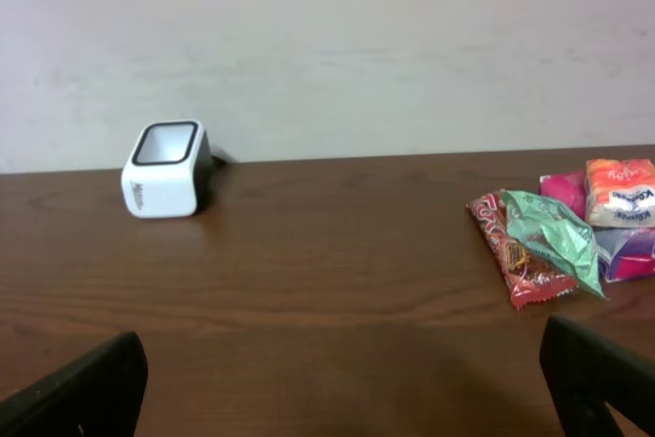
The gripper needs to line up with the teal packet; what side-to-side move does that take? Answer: Close to 18.7 centimeters right.
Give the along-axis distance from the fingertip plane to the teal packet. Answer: Still 24.2 centimeters.
